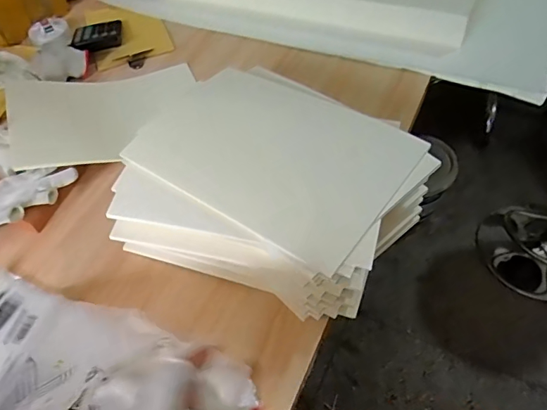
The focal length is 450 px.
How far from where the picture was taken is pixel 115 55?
997mm

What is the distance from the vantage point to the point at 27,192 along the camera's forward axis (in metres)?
0.719

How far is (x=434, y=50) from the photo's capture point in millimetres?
1001

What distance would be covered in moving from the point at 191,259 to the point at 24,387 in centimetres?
26.5

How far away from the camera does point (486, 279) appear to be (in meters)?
1.518

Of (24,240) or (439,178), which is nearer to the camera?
(24,240)

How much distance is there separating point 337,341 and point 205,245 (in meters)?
0.927

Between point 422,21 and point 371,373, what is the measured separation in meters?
0.961

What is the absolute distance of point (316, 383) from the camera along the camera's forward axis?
1.304m

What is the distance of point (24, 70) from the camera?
0.950 m

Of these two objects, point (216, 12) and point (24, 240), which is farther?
point (216, 12)

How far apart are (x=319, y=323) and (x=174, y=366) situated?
341mm

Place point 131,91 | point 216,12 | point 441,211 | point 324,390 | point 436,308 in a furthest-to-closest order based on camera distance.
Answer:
point 441,211, point 436,308, point 324,390, point 216,12, point 131,91

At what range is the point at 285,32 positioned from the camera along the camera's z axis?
1.166 m

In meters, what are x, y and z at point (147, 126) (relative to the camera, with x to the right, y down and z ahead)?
(-0.195, -0.121, 0.684)

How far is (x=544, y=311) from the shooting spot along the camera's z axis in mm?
1409

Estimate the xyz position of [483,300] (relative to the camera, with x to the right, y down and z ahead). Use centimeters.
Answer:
(67.4, 31.0, 146.7)

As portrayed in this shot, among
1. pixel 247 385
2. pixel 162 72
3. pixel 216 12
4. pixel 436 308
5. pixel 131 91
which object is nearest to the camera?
pixel 247 385

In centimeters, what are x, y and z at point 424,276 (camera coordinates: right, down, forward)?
(51.2, 24.4, 154.2)

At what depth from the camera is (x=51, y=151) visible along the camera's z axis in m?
0.760

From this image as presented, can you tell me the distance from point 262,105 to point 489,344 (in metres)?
1.093

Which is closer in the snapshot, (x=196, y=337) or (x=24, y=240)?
(x=196, y=337)

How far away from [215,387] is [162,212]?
27.0cm
